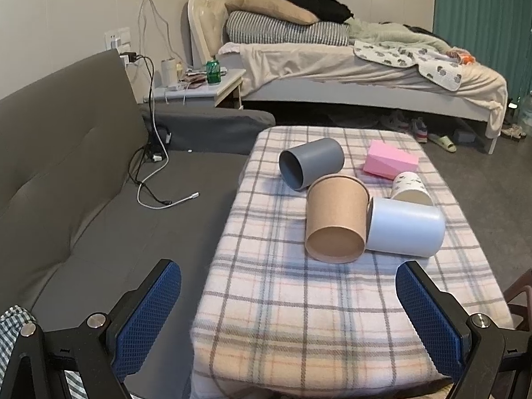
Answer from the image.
**Quick one: the pink block at pixel (389, 159) narrower than 4.9 in? Return a boolean.**
True

**Which direction, right or left, would a robot push the pale blue cup at pixel (405, 226) to get it to the dark grey cup at pixel (311, 164)?**
left

**I'm trying to figure out the layout here. Is the dark grey cup at pixel (311, 164) on the left or the right of the white patterned cup at pixel (410, 188) in the photo?**
left

**From what you can see on screen, is the pale blue cup at pixel (405, 226) up or down from the dark grey cup at pixel (311, 164)?**
down

**in the picture, is the brown paper cup at pixel (336, 224) down or up relative to the dark grey cup at pixel (311, 164)?**
down

**Does the pink block at pixel (389, 159) need to move down or up in the image so that it reaches the pale blue cup at pixel (405, 226)?**
down

**If someone dragged the pale blue cup at pixel (405, 226) to the pink block at pixel (389, 159), would that drag bring the object closer to the camera or farther from it?**
farther

**From the camera's point of view, does the brown paper cup at pixel (336, 224) need to move closer or farther to get to the dark grey cup at pixel (311, 164)?**
farther

